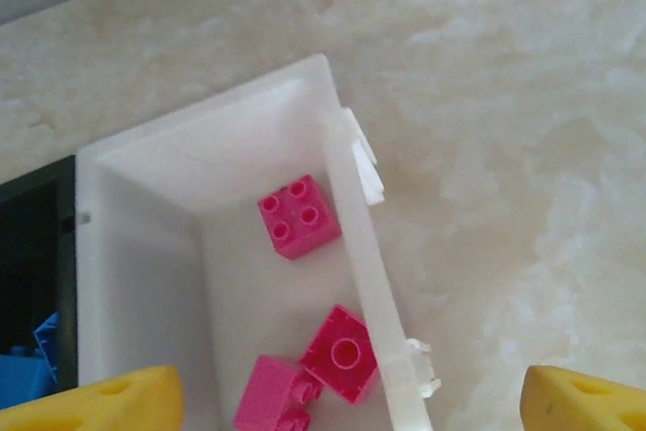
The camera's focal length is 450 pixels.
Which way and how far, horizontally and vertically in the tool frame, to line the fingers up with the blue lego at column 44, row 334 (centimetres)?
The alignment correction needed for the blue lego at column 44, row 334 in the gripper's frame is 15.0cm left and 7.2cm down.
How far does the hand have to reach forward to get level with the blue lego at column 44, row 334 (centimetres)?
10.2cm ahead.
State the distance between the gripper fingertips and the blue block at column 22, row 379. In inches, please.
The fingertips are 8.6in from the blue block at column 22, row 379.
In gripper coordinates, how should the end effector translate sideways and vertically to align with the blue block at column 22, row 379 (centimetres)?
The sideways and vertical offset from the gripper's axis to the blue block at column 22, row 379 is 16.8cm left and 9.9cm down.
